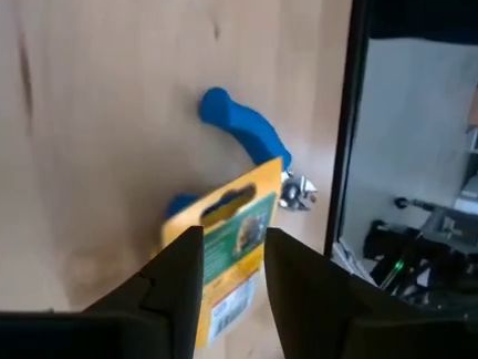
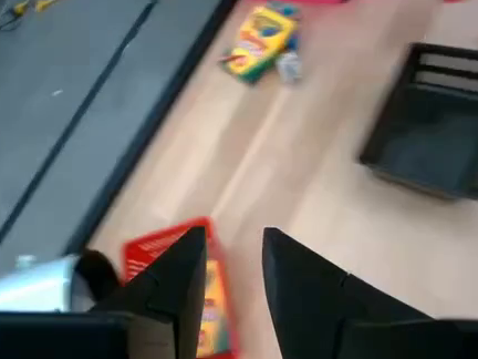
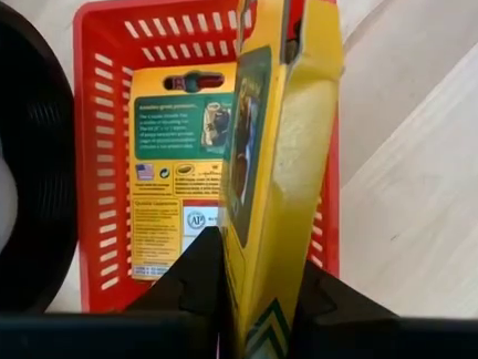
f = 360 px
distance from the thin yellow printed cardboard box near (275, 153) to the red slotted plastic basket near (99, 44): 0.14 m
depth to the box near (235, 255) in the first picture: 0.17 m
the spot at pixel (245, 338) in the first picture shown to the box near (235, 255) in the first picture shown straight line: 0.13 m
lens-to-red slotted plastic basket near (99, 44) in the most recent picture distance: 0.16 m
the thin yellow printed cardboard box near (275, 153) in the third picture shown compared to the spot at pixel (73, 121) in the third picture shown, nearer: the thin yellow printed cardboard box near (275, 153) in the third picture shown
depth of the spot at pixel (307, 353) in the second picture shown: 0.07 m
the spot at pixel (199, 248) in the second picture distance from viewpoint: 0.09 m
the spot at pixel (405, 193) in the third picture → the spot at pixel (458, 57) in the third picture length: 0.08 m
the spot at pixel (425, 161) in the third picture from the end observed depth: 3.50 m
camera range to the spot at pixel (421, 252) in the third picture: 0.21 m
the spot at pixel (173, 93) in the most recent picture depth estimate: 0.19 m
